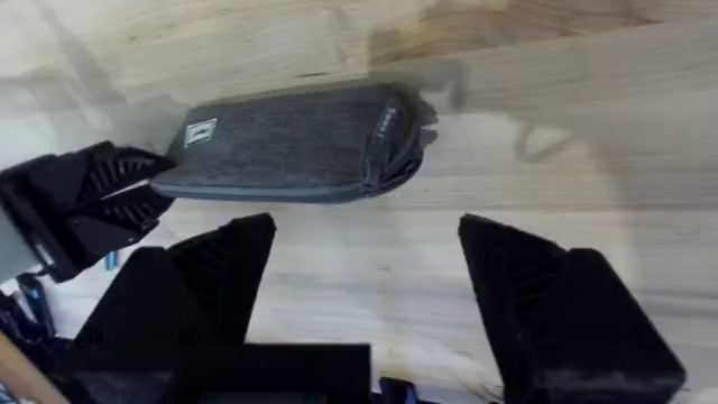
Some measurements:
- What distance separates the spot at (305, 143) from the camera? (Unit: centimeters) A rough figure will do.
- 29 centimeters
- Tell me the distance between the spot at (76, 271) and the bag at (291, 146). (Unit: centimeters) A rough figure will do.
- 22 centimeters
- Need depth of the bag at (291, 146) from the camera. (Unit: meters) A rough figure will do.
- 0.29 meters
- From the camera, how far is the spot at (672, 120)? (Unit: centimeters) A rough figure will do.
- 27 centimeters
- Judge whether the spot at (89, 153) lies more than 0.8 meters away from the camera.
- no
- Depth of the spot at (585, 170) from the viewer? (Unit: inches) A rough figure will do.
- 12 inches
